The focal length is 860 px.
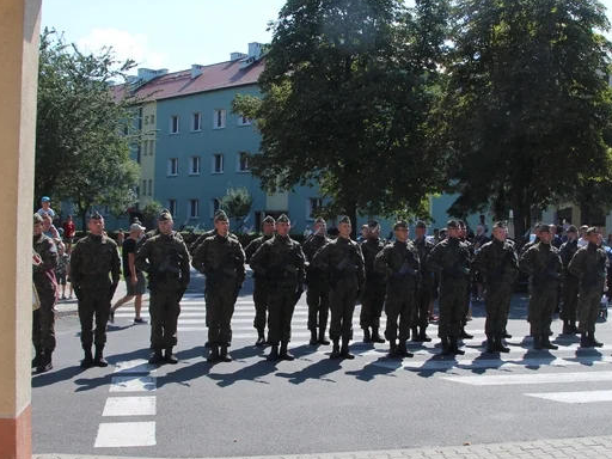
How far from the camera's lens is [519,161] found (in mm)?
30068

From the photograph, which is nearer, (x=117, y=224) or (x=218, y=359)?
(x=218, y=359)

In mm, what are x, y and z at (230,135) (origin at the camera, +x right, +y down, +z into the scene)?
(-5151, -6385, 58732)

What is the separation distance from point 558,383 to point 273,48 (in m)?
26.2

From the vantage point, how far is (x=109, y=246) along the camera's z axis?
1158cm

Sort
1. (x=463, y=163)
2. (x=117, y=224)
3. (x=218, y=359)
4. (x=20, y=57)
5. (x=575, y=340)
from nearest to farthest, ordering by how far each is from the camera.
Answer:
1. (x=20, y=57)
2. (x=218, y=359)
3. (x=575, y=340)
4. (x=463, y=163)
5. (x=117, y=224)

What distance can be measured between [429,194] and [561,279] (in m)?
20.7

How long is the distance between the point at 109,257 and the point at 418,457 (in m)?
6.10

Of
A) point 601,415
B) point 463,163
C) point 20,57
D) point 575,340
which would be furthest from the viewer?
point 463,163

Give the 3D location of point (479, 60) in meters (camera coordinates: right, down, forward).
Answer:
(6.33, -6.16, 31.10)

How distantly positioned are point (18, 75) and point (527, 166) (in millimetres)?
27346

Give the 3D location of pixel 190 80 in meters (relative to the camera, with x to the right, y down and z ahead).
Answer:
(-8.72, -11.27, 65.53)

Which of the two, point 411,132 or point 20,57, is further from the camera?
point 411,132

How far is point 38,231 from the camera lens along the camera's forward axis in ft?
37.7

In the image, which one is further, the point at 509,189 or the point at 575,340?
the point at 509,189

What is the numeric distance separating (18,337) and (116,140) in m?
27.4

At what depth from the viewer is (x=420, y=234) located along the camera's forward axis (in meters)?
15.6

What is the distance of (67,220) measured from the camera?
2274 cm

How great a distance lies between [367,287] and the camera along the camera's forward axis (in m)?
14.6

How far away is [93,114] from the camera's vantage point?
2974 cm

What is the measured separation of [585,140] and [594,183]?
7151 mm

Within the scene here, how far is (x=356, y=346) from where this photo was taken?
1411 cm

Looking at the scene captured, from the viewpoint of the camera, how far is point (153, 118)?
214ft
